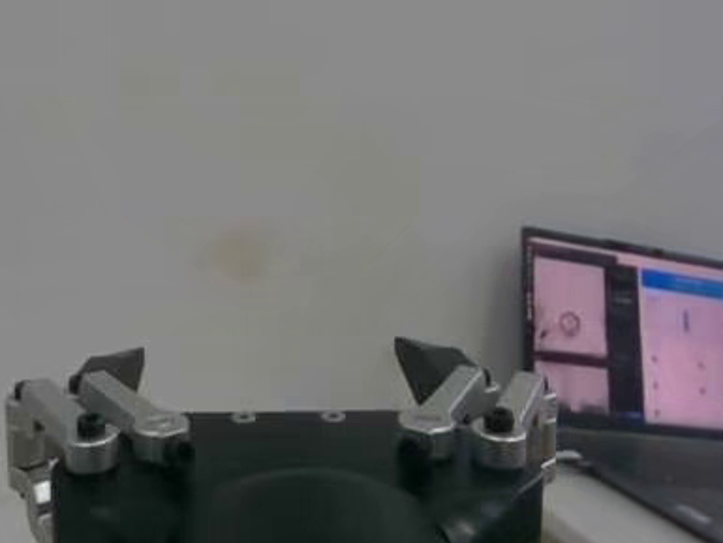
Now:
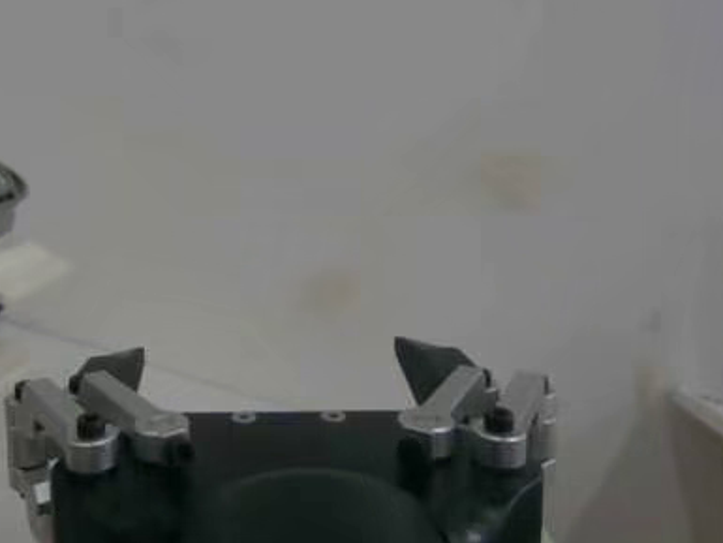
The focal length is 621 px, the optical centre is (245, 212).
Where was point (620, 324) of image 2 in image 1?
[360, 365]
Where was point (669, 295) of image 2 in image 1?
[394, 333]
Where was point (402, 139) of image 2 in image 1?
[142, 232]
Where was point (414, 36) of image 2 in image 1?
[138, 138]
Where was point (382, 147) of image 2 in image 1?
[124, 241]
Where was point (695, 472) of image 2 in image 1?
hidden
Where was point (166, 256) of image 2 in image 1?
out of view
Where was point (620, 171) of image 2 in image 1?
[335, 234]
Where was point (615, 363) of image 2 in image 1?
[362, 401]
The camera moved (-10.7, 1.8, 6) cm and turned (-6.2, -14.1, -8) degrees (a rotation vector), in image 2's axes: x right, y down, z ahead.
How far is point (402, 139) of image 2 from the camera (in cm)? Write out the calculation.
Same point in image 1: (142, 232)
Lens distortion: small
Corrected for the turn = (142, 232) rotated by (6.2, 14.1, 8) degrees = (298, 161)
Shift in x = 298 - 402 = -104 px
Pixels from centre = 298 - 245 = 53 px
Depth = (focal length × move right - pixels from centre × move ahead) / shift = (621 × (-10.7) - 53 × 6) / (-104) = (-6644.7 - 318) / (-104) = -6962.7 / (-104) = 66.9 cm
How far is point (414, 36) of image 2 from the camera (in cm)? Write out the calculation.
Same point in image 1: (138, 138)
Lens distortion: small
Corrected for the turn = (138, 138) rotated by (6.2, 14.1, 8) degrees = (307, 66)
Shift in x = 307 - 414 = -107 px
Pixels from centre = 307 - 245 = 62 px
Depth = (focal length × move right - pixels from centre × move ahead) / shift = (621 × (-10.7) - 62 × 6) / (-107) = (-6644.7 - 372) / (-107) = -7016.7 / (-107) = 65.6 cm
